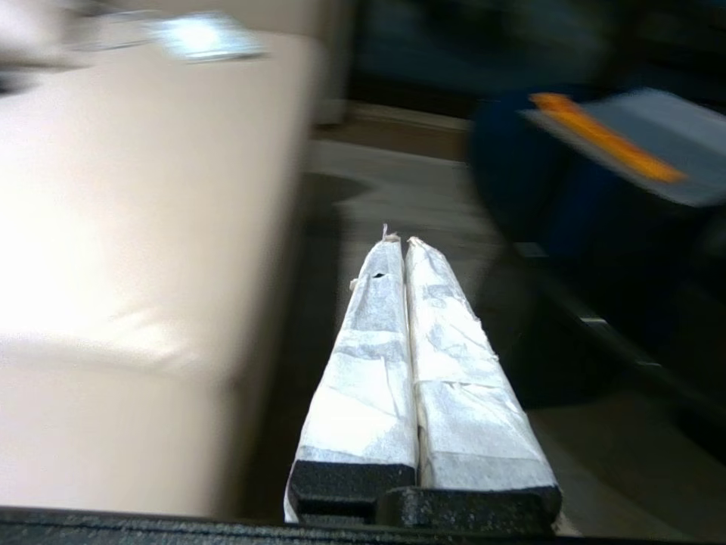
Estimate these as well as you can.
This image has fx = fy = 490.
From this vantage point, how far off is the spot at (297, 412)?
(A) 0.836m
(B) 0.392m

(A) 0.836m

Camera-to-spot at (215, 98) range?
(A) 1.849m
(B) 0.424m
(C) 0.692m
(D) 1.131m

(C) 0.692m

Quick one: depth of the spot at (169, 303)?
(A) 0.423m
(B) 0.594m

(A) 0.423m

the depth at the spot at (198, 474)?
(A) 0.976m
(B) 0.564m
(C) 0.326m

(C) 0.326m

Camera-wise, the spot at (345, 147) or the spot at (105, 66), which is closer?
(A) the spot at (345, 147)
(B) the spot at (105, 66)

(B) the spot at (105, 66)

